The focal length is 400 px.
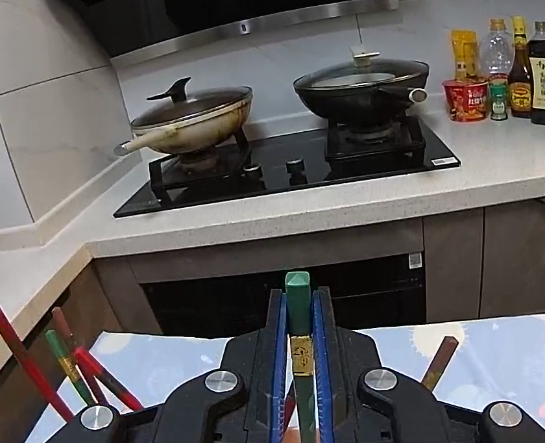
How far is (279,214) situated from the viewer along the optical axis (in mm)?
715

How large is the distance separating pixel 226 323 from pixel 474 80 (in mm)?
909

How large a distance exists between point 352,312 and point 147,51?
956 millimetres

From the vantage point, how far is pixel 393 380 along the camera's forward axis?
75mm

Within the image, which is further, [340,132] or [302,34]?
[302,34]

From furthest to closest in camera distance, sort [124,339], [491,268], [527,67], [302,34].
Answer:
[302,34], [527,67], [491,268], [124,339]

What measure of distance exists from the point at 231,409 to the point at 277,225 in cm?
64.6

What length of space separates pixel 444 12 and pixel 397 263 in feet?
2.623

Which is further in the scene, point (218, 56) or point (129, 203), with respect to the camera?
point (218, 56)

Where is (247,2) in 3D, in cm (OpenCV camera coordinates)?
(-7.8, -60.4, 99.9)

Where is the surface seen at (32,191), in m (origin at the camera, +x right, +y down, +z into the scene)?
(-0.563, -0.062, 0.821)

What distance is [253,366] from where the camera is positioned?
8.7 centimetres

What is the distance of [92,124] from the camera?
1082mm

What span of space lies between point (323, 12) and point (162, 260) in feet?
2.588

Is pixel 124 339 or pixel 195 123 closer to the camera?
pixel 124 339

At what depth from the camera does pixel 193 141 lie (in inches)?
35.82

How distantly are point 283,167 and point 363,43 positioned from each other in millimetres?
501

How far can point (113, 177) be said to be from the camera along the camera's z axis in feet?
3.788

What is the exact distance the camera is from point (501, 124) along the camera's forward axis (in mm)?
911

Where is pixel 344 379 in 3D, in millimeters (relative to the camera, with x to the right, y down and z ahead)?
(15, 34, 80)

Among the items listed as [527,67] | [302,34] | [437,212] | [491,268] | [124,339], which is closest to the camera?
[124,339]

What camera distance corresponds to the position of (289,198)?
2.532 ft

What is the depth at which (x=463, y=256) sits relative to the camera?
0.717 m
